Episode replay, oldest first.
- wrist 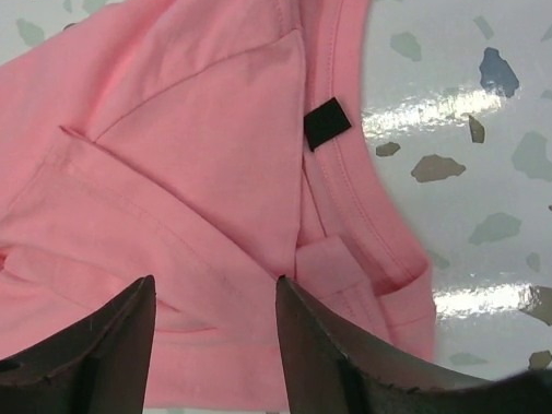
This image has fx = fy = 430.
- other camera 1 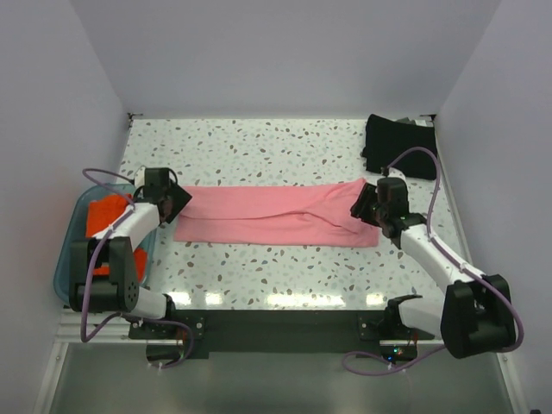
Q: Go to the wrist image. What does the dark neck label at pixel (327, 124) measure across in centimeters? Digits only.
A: 2.0
